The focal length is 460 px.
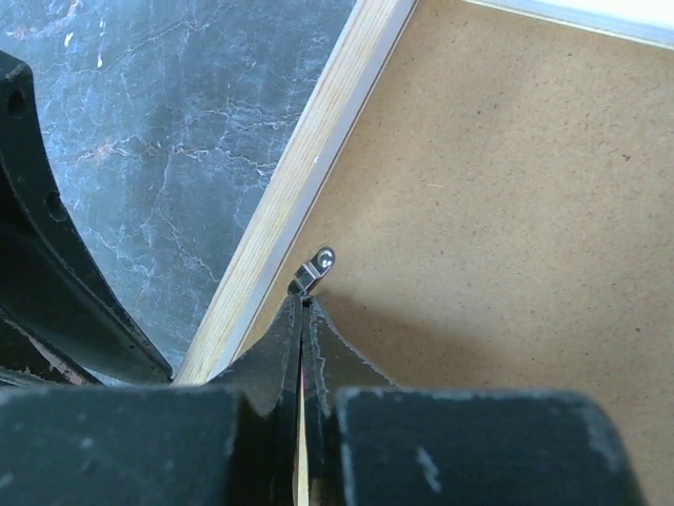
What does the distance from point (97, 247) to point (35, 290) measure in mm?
115

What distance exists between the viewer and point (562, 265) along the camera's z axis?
0.393 feet

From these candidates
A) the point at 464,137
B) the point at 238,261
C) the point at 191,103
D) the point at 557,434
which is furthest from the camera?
the point at 191,103

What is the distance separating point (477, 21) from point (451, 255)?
0.227 feet

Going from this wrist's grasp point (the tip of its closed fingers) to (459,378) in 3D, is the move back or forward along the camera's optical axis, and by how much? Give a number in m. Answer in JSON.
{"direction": "back", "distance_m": 0.019}

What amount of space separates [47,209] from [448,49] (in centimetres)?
12.9

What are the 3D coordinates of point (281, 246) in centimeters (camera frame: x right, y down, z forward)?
(-1.9, -0.2, 15.7)

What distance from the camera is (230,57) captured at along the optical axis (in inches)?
7.94

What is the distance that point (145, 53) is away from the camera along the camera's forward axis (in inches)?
9.27

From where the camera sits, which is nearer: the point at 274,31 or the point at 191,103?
the point at 274,31

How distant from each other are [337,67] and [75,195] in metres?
0.194

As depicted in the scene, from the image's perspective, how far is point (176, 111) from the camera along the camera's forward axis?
21.8 cm

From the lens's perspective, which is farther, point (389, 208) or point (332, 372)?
point (389, 208)

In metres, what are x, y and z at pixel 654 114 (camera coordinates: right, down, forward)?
(0.075, -0.033, 0.113)

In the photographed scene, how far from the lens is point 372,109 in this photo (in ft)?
0.494

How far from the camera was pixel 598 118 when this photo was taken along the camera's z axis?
11.8 cm

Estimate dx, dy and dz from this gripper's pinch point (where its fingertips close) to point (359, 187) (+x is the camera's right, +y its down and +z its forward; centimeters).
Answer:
(1.9, -3.9, 0.2)

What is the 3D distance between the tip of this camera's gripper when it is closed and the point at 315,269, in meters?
0.014

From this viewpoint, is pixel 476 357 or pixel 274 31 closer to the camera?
pixel 476 357

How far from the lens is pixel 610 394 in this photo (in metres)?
0.113

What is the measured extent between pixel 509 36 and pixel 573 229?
5.7 cm

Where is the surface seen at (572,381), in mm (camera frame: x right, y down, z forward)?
(58, 32, 117)

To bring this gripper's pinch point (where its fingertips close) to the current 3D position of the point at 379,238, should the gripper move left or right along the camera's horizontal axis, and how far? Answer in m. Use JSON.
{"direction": "right", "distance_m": 0.025}

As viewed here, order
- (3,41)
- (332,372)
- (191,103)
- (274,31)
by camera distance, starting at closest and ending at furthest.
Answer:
(332,372), (274,31), (191,103), (3,41)

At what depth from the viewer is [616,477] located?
0.031 metres

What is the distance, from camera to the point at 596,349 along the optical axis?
0.115 metres
